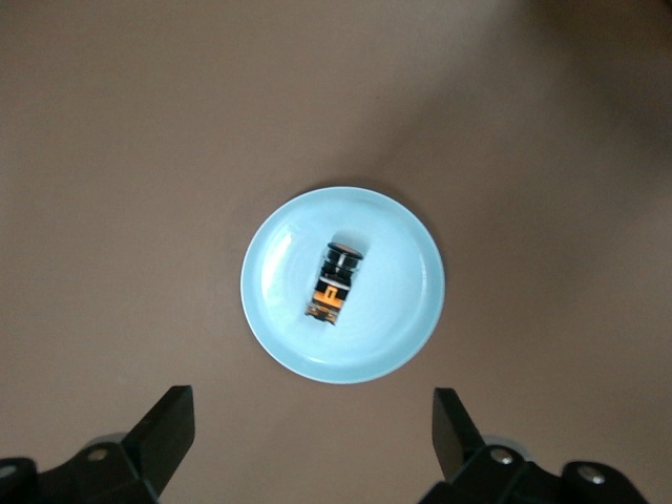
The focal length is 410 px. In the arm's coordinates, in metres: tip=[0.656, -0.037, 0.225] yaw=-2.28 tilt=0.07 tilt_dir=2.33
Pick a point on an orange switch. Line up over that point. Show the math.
Orange switch: pixel (334, 280)
Going straight down, the gripper lands at: (328, 294)
Error right in the image ≈ 0.004 m
Error up in the image ≈ 0.012 m
Image right, in the arm's axes = (cos(yaw), sin(yaw)) = (cos(-2.28), sin(-2.28)) = (-0.651, -0.759)
Image up, in the arm's axes = (-sin(yaw), cos(yaw)) = (0.759, -0.651)
Move = error right * image right + error up * image up = 0.004 * (-0.651, -0.759) + 0.012 * (0.759, -0.651) = (0.007, -0.011) m
Goal = tip + move = (0.656, -0.037) + (0.007, -0.011) = (0.663, -0.048) m
Distance to move = sqrt(0.007^2 + (-0.011)^2) = 0.013 m
Already lined up (within 0.02 m)? 0.013 < 0.02, so yes
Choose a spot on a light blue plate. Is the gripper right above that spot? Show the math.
Light blue plate: pixel (395, 326)
Going straight down, the gripper lands at: (328, 294)
Error right in the image ≈ 0.061 m
Error up in the image ≈ -0.041 m
Image right, in the arm's axes = (cos(yaw), sin(yaw)) = (cos(-2.28), sin(-2.28)) = (-0.651, -0.759)
Image up, in the arm's axes = (-sin(yaw), cos(yaw)) = (0.759, -0.651)
Move = error right * image right + error up * image up = 0.061 * (-0.651, -0.759) + (-0.041) * (0.759, -0.651) = (-0.071, -0.020) m
Goal = tip + move = (0.656, -0.037) + (-0.071, -0.020) = (0.585, -0.057) m
Distance to move = sqrt((-0.071)^2 + (-0.020)^2) = 0.074 m
Lined up (within 0.02 m)? 0.074 >= 0.02, so no
